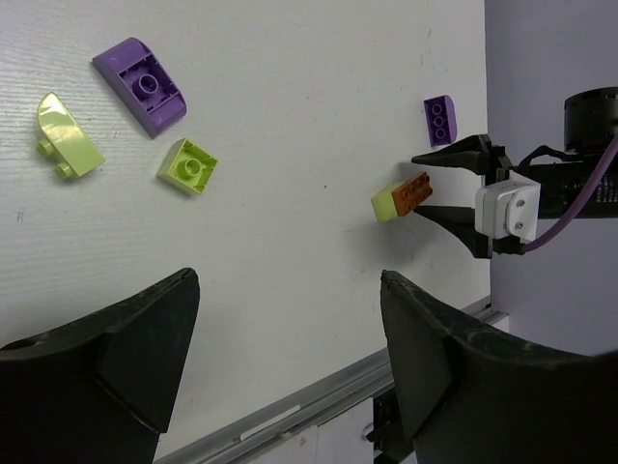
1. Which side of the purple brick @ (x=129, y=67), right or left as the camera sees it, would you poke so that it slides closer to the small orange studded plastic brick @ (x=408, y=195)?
left
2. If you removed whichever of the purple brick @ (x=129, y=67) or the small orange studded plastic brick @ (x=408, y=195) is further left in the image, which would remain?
the small orange studded plastic brick
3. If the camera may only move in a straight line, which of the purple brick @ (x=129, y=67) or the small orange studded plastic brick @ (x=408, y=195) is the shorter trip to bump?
the purple brick
